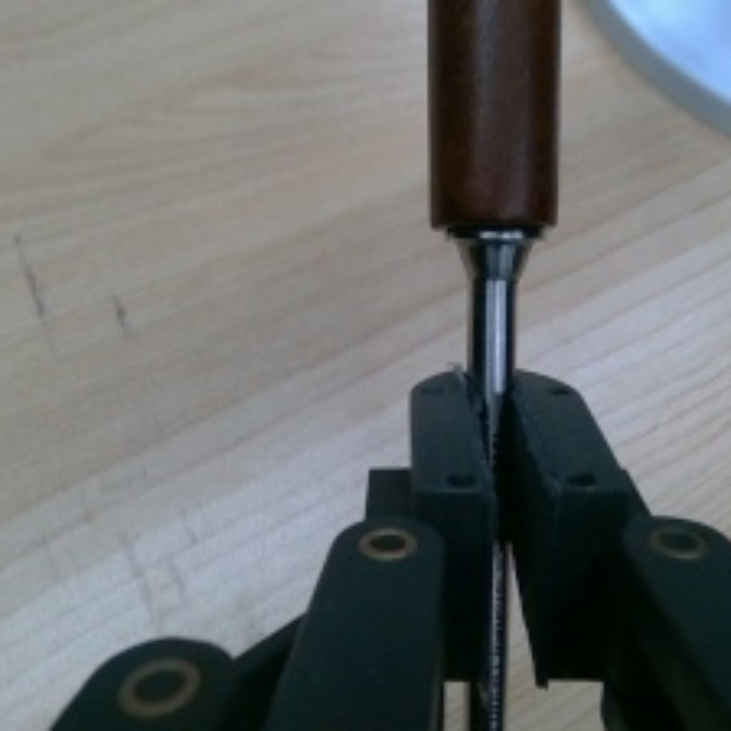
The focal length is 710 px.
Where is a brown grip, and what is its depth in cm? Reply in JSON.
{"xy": [494, 37], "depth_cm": 8.1}
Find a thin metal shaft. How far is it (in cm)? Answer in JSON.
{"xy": [494, 252], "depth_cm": 8.4}
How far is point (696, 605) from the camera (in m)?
0.061
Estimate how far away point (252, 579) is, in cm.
18.5
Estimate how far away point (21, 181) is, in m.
0.222
